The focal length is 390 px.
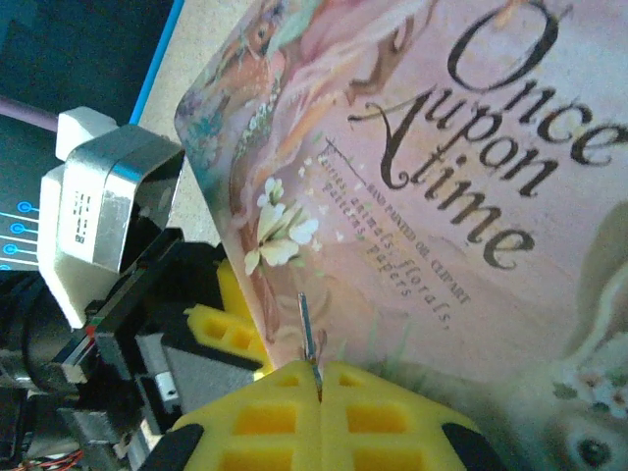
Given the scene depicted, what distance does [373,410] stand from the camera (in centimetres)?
7.2

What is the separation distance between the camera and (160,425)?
163 mm

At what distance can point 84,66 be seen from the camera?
578 mm

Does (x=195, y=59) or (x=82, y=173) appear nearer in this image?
(x=82, y=173)

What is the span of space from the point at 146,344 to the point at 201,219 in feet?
0.813

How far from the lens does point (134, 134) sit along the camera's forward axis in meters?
0.143

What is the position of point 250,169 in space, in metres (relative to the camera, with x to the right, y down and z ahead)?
(-0.027, -0.029, 0.158)

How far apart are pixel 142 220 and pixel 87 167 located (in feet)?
0.092

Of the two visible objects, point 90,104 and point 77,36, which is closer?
point 77,36

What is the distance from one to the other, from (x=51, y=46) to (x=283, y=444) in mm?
687

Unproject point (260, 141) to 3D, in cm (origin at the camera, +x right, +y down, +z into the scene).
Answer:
(-2.3, -4.0, 15.8)

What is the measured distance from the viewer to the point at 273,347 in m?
0.126

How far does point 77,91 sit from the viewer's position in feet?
1.917

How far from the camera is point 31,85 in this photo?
0.549 meters

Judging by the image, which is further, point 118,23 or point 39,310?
point 118,23

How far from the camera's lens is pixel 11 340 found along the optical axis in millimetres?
163

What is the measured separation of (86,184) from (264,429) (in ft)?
0.317
